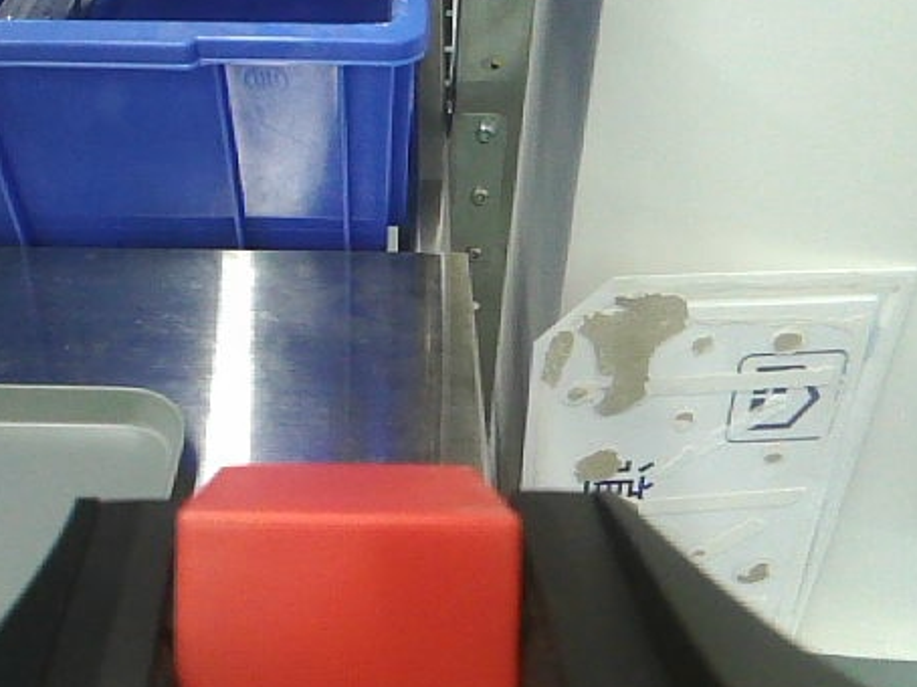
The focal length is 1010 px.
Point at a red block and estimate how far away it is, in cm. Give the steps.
Pixel: (348, 601)
Opposite edges: (176, 636), (520, 636)
Size in pixels = 520 − 176 = 344 px
Actual size ≈ 3.2 cm
Distance = focal length × actual size / size in pixels = 1010 × 3.2 / 344 = 9.4 cm
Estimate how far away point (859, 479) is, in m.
0.984
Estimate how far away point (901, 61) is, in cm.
73.8
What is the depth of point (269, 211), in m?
0.589
